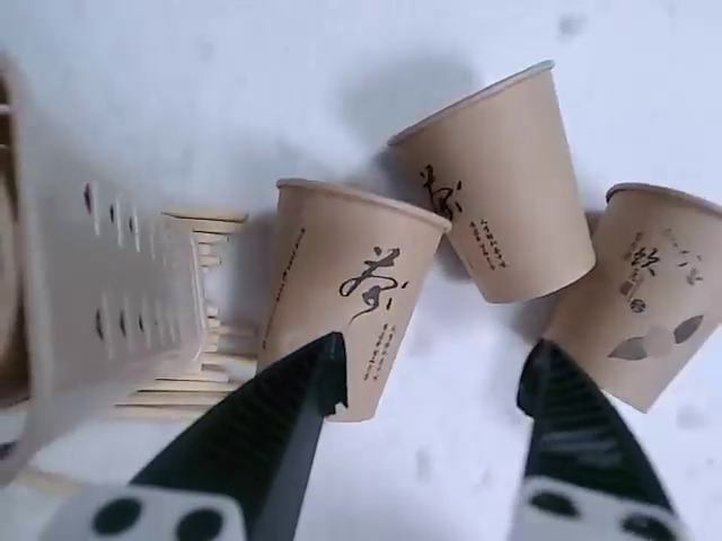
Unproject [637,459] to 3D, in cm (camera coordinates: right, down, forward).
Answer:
(4.5, 3.2, 8.6)

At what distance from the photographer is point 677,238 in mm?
207

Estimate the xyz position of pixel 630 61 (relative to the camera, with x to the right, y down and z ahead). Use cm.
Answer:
(13.6, -11.1, 27.0)

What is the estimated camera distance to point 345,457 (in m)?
0.251

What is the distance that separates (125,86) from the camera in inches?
9.37

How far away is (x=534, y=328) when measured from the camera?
264 millimetres

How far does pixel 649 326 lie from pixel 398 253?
0.363ft

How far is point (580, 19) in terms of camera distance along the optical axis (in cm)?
26.6

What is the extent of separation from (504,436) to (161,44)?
0.255 meters

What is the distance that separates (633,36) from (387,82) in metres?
0.135

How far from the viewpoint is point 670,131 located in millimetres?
272

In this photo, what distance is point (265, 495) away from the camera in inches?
3.14

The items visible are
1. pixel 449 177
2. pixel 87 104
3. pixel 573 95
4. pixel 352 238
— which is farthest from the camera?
pixel 573 95

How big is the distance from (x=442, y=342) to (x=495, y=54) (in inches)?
5.86

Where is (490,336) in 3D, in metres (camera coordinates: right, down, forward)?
(0.060, 0.034, 0.261)

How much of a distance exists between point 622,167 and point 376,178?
13.0 centimetres

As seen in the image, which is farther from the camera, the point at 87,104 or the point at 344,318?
the point at 87,104

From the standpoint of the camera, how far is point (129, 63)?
0.238 meters

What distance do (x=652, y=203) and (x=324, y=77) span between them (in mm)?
160

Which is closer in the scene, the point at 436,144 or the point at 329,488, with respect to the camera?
the point at 436,144

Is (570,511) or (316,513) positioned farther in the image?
(316,513)

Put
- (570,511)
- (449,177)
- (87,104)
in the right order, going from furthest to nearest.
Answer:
(87,104)
(449,177)
(570,511)

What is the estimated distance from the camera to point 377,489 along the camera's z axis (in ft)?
0.828
